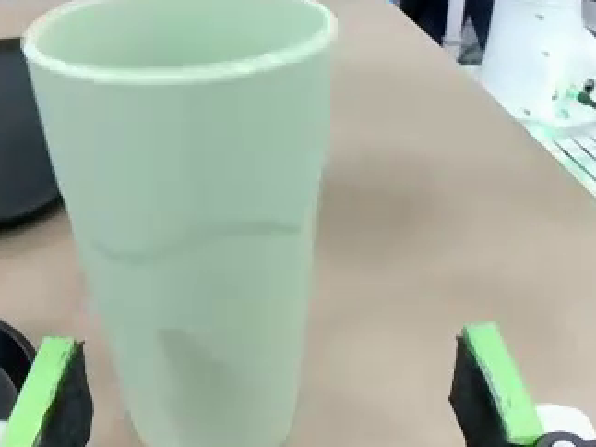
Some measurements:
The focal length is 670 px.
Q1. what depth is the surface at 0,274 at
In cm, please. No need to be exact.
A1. around 33 centimeters

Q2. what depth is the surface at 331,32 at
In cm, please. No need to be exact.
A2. around 17 centimeters

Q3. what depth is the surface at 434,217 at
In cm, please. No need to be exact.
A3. around 38 centimeters

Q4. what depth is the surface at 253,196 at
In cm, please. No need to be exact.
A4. around 17 centimeters

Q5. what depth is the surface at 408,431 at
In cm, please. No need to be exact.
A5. around 26 centimeters

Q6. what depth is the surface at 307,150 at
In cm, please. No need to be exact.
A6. around 18 centimeters

